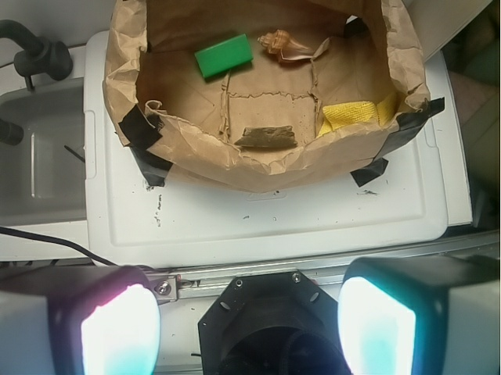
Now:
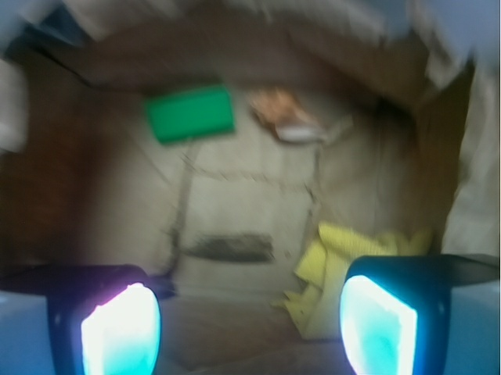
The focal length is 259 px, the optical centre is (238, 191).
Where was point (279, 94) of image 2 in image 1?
[278, 31]
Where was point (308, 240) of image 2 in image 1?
[318, 126]
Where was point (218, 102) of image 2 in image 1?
[240, 44]
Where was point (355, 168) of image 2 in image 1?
[339, 74]
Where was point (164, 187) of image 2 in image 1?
[212, 108]
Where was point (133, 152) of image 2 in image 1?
[187, 90]
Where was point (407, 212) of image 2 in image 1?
[380, 93]
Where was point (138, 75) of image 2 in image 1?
[183, 39]
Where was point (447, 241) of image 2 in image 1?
[390, 64]
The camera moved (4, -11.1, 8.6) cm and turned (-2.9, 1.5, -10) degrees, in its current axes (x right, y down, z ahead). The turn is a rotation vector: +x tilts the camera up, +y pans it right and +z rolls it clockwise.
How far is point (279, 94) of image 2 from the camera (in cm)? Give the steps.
Match in image 1: (278, 31)
Lens distortion: too large to triangulate
Estimated depth ≈ 18.4 cm
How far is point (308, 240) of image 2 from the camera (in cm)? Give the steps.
Match in image 1: (318, 126)
Lens distortion: small
Corrected for the turn = (318, 126) rotated by (2.9, -1.5, 10) degrees = (323, 127)
Shift in y = 127 - 240 = -113 px
Pixels from centre = 127 - 191 = -64 px
Depth = (focal length × move down - pixels from centre × move ahead) / shift = (259 × (-11.1) - (-64) × 8.6) / (-113) = (-2874.9 - (-550.4)) / (-113) = -2324.5 / (-113) = 20.6 cm
